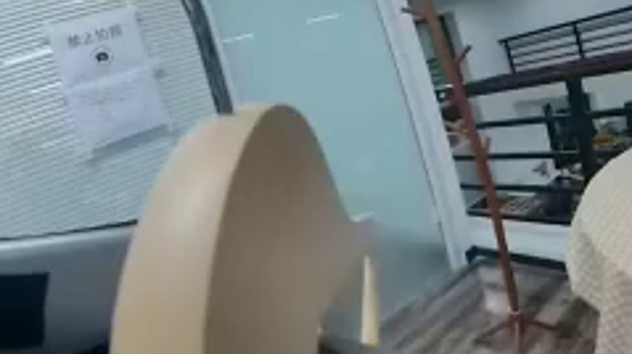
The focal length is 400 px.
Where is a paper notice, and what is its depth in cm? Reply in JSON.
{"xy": [109, 88], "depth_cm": 140.6}
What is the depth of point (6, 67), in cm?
126.3
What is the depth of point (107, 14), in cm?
141.9
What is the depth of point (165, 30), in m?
1.536
